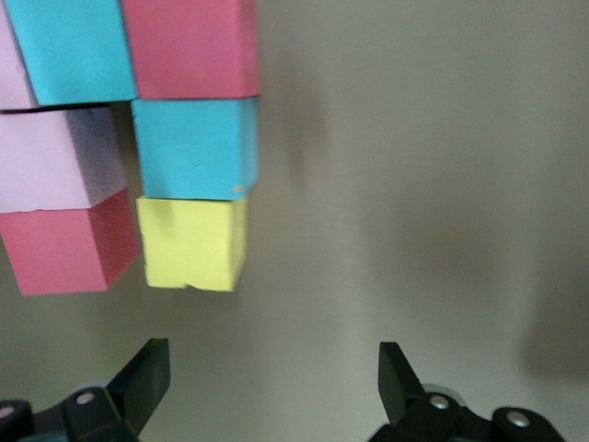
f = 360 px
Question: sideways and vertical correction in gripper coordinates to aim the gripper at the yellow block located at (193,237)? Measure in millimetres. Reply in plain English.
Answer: To line the gripper up with the yellow block located at (193,237) in its own frame, it should move 55 mm left and 49 mm up.

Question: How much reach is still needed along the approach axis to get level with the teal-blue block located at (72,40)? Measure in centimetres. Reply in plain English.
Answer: Projected onto the approach axis, the distance from the fingertips to the teal-blue block located at (72,40) comes to 3.8 cm.

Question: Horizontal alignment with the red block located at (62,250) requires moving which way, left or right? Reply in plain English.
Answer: Relative to the gripper, the red block located at (62,250) is on the left.

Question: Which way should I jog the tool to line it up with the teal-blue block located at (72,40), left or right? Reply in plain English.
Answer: Measured against the claw, the teal-blue block located at (72,40) lies left.

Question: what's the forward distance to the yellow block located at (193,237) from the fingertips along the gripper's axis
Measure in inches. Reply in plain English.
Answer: For the fingertips to be even with the yellow block located at (193,237), the arm must advance 2.6 in.

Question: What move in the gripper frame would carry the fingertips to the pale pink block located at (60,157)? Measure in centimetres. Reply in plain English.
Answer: Measured from the fingertips in the gripper frame, the pale pink block located at (60,157) lies 13.0 cm left, 9.8 cm up and 5.3 cm forward.

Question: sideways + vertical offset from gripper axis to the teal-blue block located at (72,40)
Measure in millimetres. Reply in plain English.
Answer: The in-plane displacement from the gripper axis to the teal-blue block located at (72,40) amounts to 110 mm left and 158 mm up.

